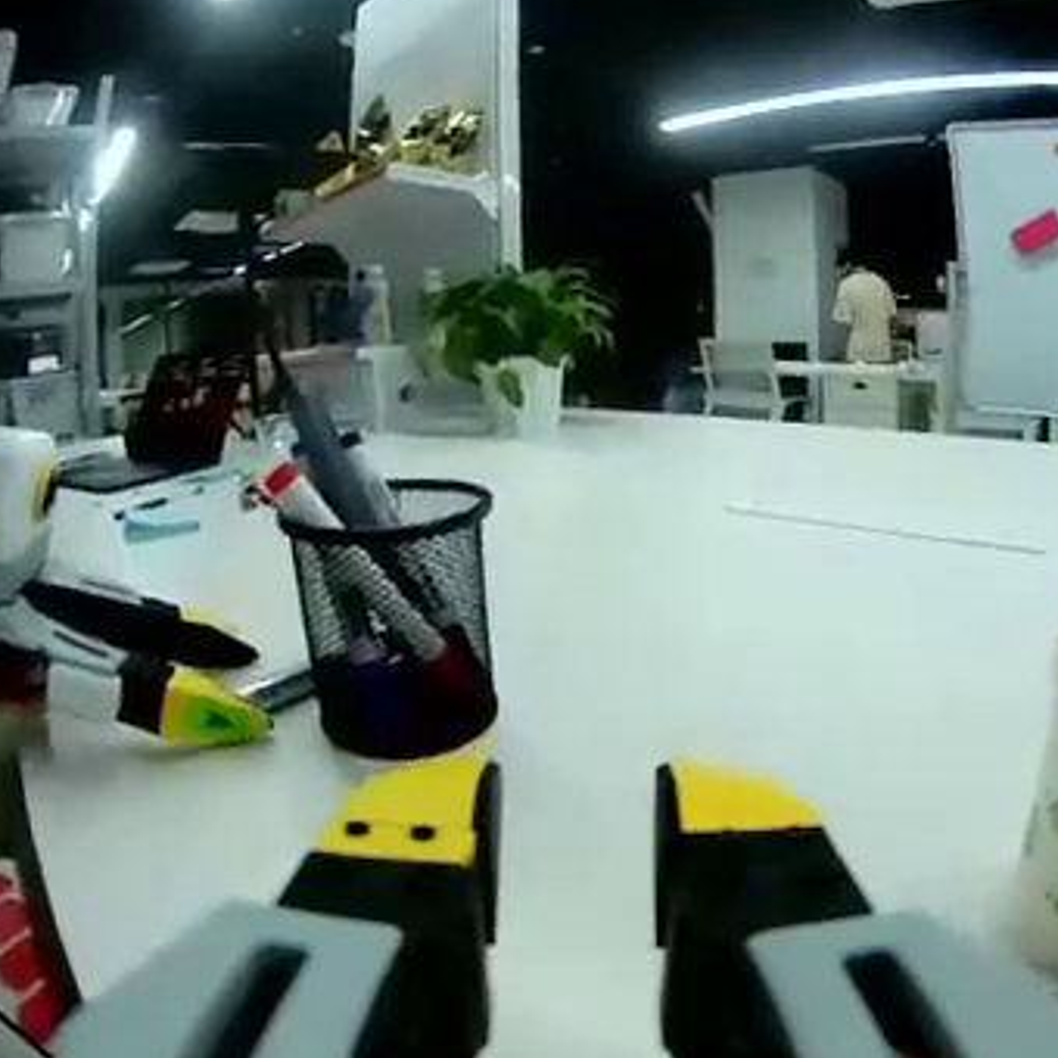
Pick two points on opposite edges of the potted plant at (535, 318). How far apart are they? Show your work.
Actual size ≈ 29.2 cm
Edge pixels: (469, 382), (584, 272)
Size in pixels = √((584 - 469)² + (382 - 272)²) = 159 px
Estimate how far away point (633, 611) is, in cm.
38.7
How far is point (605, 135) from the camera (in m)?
4.846
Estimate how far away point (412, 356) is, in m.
1.275
